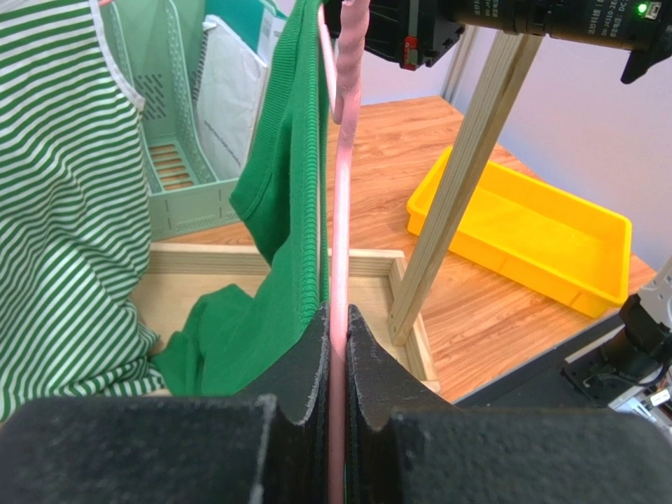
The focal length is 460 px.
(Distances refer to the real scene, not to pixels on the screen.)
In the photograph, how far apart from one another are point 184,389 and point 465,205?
353mm

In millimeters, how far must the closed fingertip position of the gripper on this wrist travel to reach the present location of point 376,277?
567

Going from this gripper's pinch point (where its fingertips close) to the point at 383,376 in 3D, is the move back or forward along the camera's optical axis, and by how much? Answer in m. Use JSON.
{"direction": "back", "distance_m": 0.061}

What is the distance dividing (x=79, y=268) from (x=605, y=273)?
2.625 feet

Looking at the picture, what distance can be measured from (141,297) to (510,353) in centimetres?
53.2

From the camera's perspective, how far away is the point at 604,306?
70.4cm

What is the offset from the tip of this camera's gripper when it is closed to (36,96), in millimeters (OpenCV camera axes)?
(-251, -150, 230)

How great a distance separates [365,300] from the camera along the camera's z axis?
681mm

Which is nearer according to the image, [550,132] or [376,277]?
[376,277]

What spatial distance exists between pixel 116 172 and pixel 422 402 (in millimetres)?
493

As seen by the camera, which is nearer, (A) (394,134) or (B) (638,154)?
(B) (638,154)

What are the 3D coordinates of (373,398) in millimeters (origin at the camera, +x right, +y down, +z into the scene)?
(6, 25, 77)

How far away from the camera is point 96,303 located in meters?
0.475

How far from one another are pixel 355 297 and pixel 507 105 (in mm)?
377

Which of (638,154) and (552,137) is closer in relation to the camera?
(638,154)

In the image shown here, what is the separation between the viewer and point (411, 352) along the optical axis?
0.595 metres

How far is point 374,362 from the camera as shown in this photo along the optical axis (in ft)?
0.317

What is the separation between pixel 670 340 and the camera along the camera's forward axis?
0.556 metres

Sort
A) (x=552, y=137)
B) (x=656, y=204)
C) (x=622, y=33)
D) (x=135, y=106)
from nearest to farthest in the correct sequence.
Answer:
(x=622, y=33), (x=135, y=106), (x=656, y=204), (x=552, y=137)

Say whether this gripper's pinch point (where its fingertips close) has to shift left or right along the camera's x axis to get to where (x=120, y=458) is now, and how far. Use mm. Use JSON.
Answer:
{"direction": "left", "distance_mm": 16}

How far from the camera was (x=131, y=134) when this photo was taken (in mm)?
484

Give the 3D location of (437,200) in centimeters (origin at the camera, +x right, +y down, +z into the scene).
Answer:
(11.0, -5.5, 49.0)

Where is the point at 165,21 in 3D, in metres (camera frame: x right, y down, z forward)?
(-0.274, -0.371, 0.733)

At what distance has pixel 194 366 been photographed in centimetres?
50.8

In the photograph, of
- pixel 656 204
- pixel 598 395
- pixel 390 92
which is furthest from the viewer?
pixel 390 92

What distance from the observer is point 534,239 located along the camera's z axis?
84.4cm

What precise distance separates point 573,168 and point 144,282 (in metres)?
0.881
